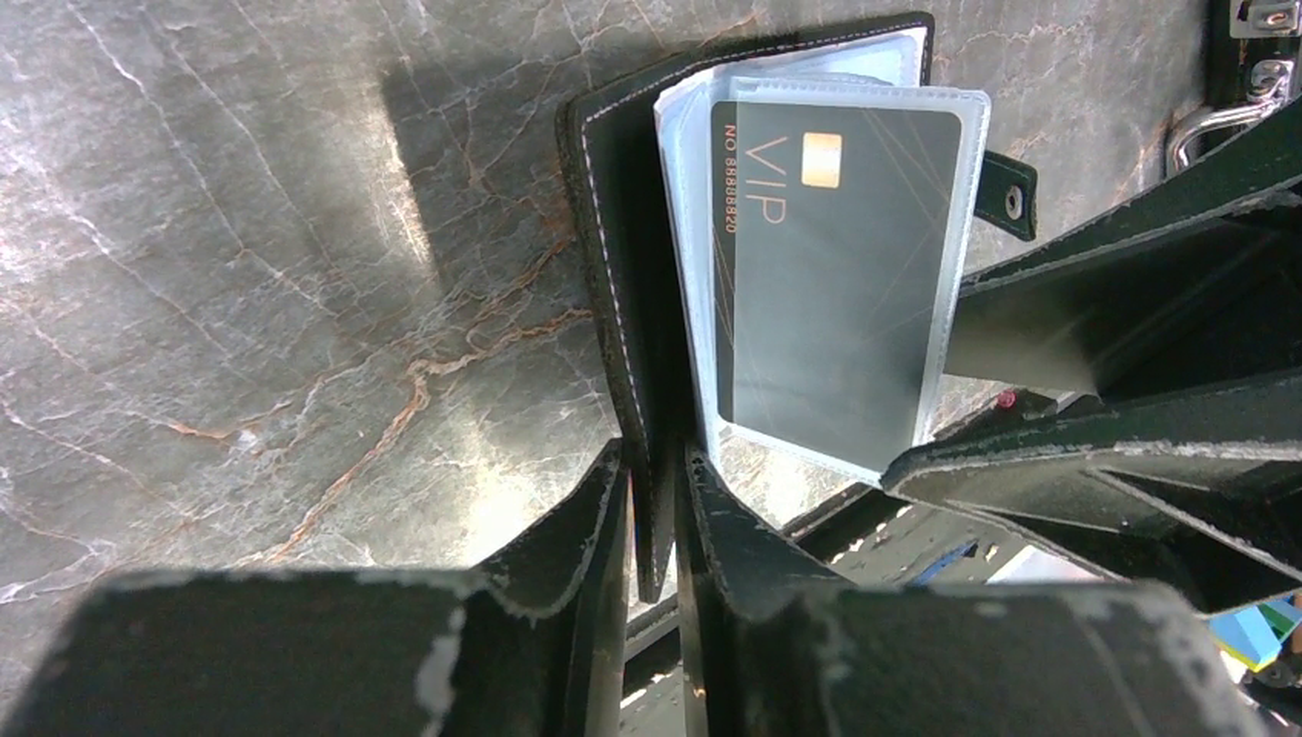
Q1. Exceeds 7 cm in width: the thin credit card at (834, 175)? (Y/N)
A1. N.

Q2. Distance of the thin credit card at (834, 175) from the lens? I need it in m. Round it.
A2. About 0.13 m.

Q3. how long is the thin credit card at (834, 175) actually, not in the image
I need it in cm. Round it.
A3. Estimated 8 cm.

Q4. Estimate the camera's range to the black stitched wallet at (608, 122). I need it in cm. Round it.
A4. Maybe 13 cm.

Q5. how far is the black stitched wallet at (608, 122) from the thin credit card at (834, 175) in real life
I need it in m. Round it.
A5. I get 0.05 m.

